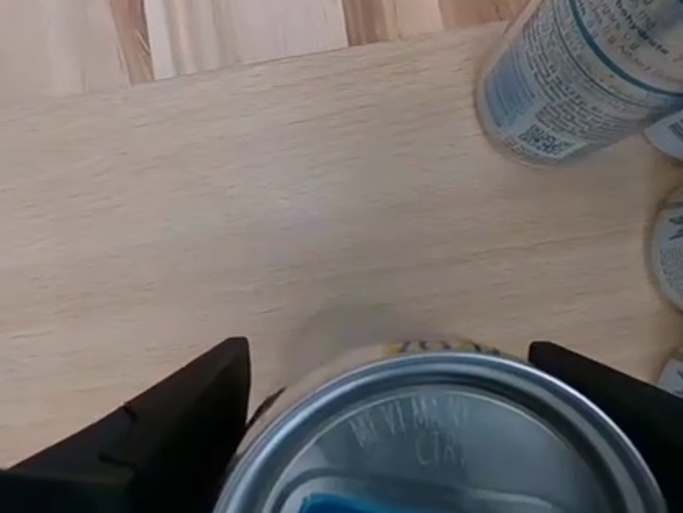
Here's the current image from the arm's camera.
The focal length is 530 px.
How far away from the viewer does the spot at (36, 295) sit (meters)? It's 0.187 m away.
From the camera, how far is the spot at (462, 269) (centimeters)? Depth: 19.4 cm.
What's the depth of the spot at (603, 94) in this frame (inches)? Roughly 5.2 in.
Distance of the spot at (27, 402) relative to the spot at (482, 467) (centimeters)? About 17.6 cm.
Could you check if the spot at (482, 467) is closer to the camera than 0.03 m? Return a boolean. false
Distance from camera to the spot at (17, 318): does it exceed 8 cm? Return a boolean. true
